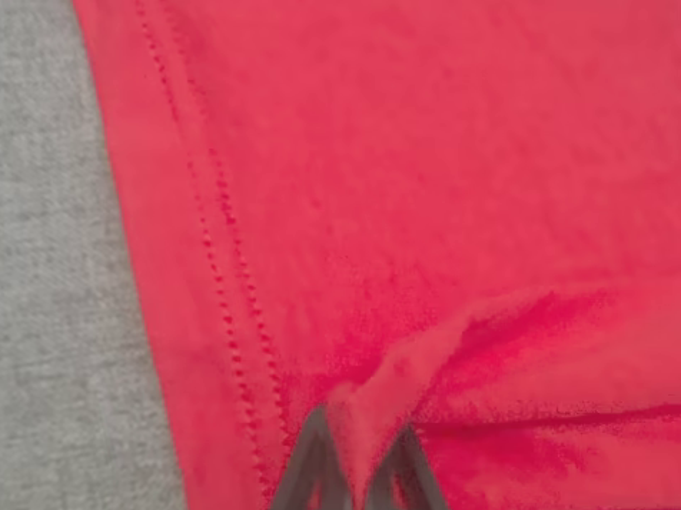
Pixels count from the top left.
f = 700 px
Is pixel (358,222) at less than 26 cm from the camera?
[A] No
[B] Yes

[B]

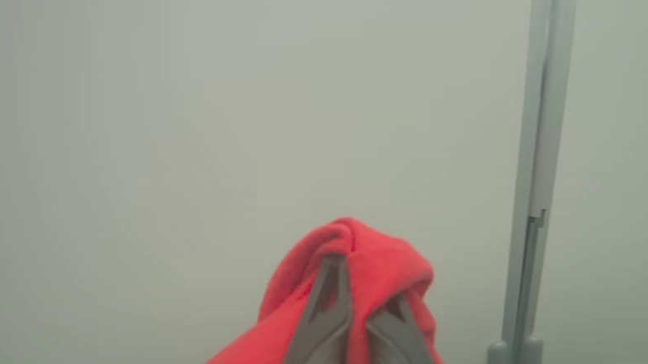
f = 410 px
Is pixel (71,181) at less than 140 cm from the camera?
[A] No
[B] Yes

[B]

